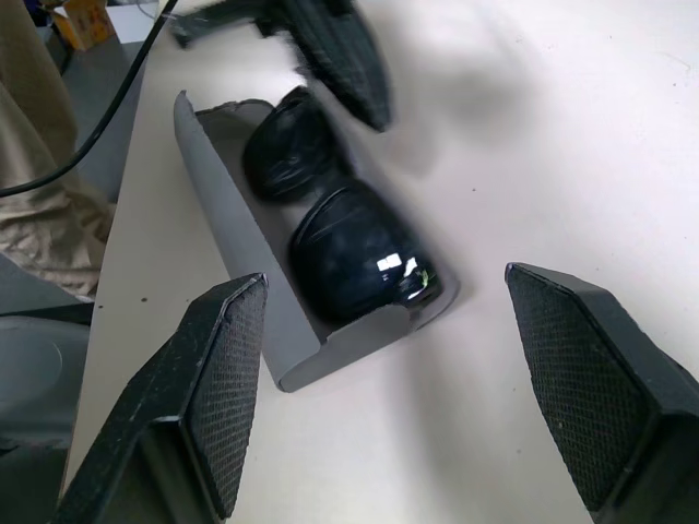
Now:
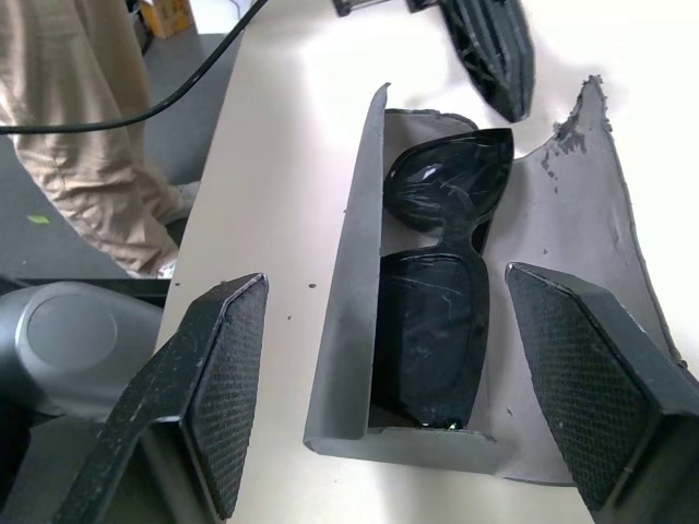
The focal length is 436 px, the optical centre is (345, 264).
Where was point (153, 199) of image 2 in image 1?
[93, 220]
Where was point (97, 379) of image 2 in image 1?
[48, 407]
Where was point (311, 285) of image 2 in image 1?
hidden
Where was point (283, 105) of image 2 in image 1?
hidden
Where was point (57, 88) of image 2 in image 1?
out of view
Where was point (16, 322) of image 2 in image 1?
out of view
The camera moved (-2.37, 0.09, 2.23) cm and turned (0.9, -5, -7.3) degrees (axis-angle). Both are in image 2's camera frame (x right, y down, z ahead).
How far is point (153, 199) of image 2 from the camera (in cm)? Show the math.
Same point in image 1: (93, 220)
Lens distortion: small
Corrected for the turn = (93, 220) rotated by (-0.9, 5, 7.3) degrees = (148, 201)
Disparity in x = 148 − 153 = -5 px, too small to triangulate
Estimated depth ≈ 106.8 cm
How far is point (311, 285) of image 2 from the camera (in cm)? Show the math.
Same point in image 1: hidden, so can't triangulate
Estimated depth ≈ 17.7 cm
